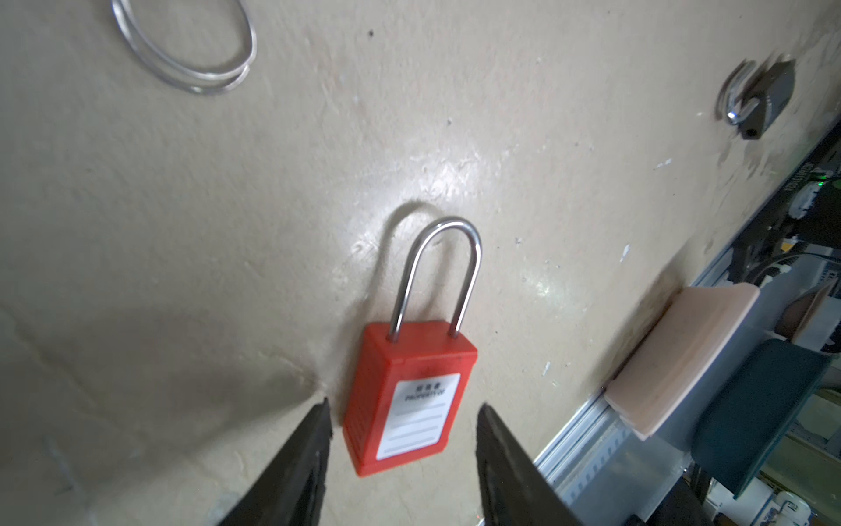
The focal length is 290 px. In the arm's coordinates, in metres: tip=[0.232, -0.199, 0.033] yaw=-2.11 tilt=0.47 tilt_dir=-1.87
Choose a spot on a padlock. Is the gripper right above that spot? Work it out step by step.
Padlock: pixel (412, 378)
Spot straight below the gripper: (395, 414)
Error right in the image ≈ 0.006 m
Error up in the image ≈ 0.012 m
Image right, in the arm's axes = (cos(yaw), sin(yaw)) = (cos(-2.11), sin(-2.11)) = (-0.513, -0.858)
Image up, in the arm's axes = (-sin(yaw), cos(yaw)) = (0.858, -0.513)
Move = error right × image right + error up × image up = 0.006 × (-0.513, -0.858) + 0.012 × (0.858, -0.513) = (0.007, -0.011) m
New position = tip + move = (0.232, -0.199) + (0.007, -0.011) = (0.239, -0.210) m
Length of the move = √(0.007² + (-0.011)²) = 0.013 m
Lined up (within 0.02 m)? 0.013 < 0.02, so yes
